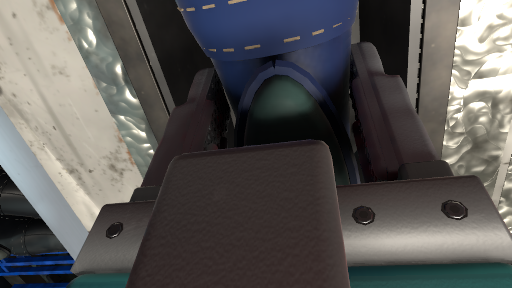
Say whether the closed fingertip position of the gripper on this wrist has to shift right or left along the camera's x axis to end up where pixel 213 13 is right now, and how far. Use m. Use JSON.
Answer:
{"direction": "left", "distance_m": 0.030}

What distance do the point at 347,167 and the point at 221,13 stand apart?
0.255 feet

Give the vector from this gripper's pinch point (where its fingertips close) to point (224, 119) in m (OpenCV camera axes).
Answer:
(-0.030, 0.019, 0.002)

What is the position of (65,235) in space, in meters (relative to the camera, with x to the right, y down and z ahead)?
(-0.285, 0.137, 0.464)

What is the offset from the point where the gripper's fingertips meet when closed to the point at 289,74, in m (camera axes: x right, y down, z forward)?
(-0.002, 0.007, -0.047)

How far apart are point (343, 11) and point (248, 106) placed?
5.0 centimetres

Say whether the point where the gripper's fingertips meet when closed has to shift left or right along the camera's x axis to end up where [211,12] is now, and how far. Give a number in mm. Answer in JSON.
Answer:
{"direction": "left", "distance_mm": 31}

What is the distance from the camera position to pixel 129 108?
0.201 meters

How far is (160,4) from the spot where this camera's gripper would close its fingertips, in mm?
89

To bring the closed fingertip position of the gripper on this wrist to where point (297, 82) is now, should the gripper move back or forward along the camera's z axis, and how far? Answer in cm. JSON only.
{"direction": "back", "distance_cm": 4.5}

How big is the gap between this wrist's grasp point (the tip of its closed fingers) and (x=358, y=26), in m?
0.095

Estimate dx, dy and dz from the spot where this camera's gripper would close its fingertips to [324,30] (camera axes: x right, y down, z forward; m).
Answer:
(0.011, -0.009, -0.042)

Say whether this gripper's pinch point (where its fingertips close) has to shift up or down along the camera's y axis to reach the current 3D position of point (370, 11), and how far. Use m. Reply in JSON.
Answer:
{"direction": "up", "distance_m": 0.050}

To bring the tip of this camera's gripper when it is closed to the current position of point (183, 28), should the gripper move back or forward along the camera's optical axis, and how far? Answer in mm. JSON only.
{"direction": "forward", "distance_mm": 45}

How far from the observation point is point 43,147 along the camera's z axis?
0.748 feet

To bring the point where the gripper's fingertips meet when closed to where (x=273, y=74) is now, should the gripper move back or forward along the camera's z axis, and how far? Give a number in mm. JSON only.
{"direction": "back", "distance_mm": 46}

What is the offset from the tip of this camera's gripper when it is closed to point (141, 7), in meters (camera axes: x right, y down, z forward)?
(-0.076, -0.042, 0.012)

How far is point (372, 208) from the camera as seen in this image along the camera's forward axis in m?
0.067

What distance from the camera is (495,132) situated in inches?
7.13

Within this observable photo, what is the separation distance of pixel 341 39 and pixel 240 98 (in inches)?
1.81
